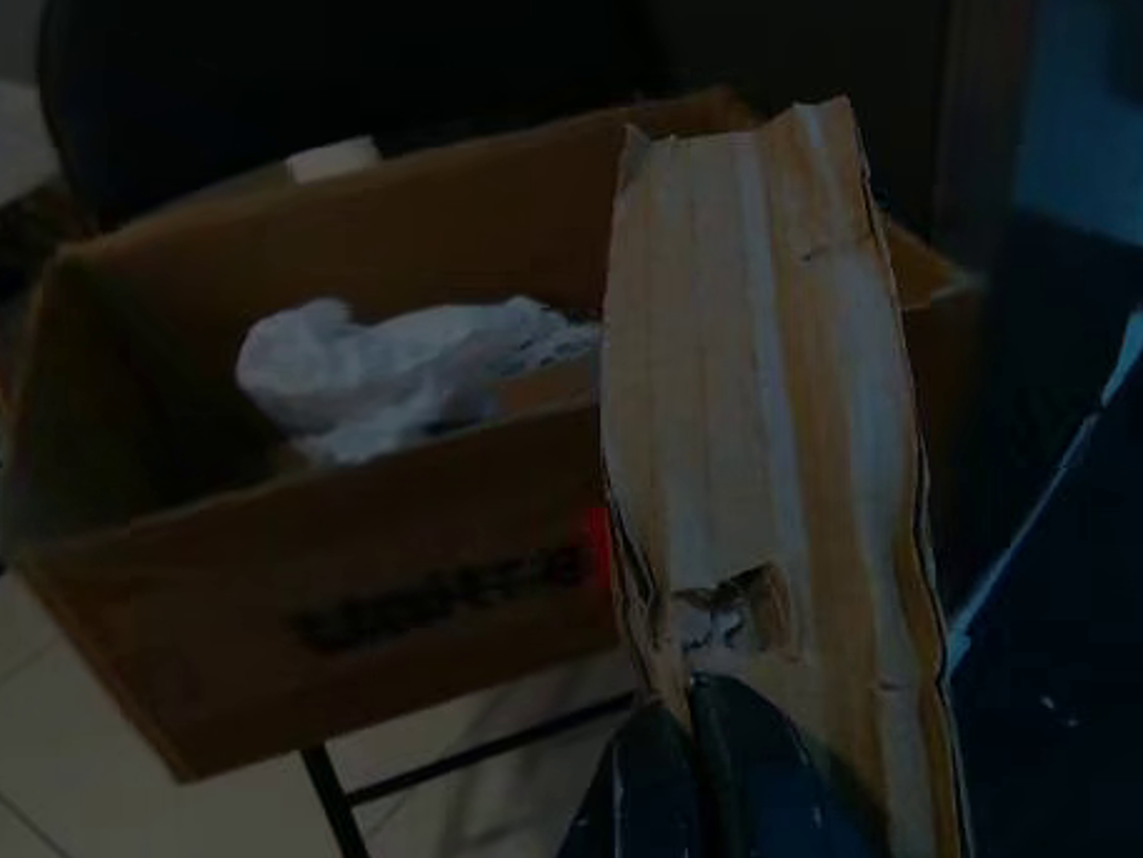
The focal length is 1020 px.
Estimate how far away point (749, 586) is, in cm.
11.8
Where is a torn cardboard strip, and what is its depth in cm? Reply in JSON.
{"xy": [756, 406], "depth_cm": 12.5}
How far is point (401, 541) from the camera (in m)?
0.449
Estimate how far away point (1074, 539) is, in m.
1.059
